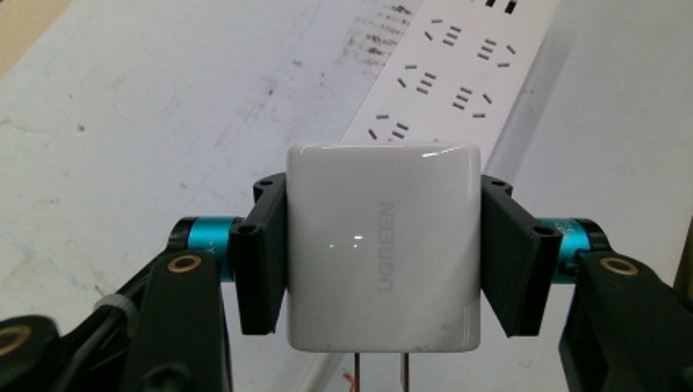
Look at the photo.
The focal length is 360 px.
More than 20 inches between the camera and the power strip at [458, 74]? nope
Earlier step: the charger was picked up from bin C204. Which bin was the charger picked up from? The charger was picked up from bin C204.
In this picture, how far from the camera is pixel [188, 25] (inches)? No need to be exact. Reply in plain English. The depth is 12 inches.
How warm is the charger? Can't tell from a photo.
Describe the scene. A black gripper with blue-teal collars holds a white UGREEN charger between its two jaws. Behind it, a white power strip with rows of sockets lies on a pale, marked surface.
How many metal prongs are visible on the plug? Two metal prongs are visible.
